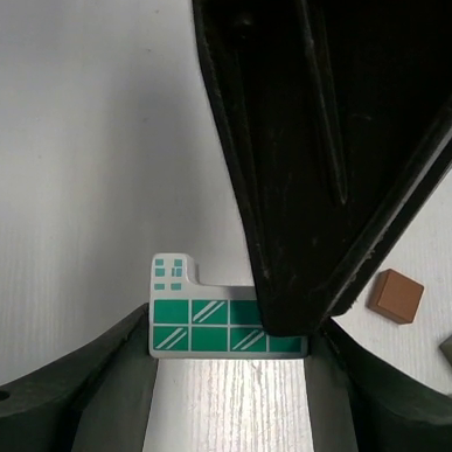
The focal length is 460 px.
- Based on the photo, is the brown cube seen at 397,293 too wide to grip with fingers that open to 6.8 centimeters?
(a) No
(b) Yes
- a
- Which lateral direction should the brown cube seen at 397,293 be displaced in so that it is horizontally centred in the frame, the camera remaining stationary?
(a) left
(b) right
- a
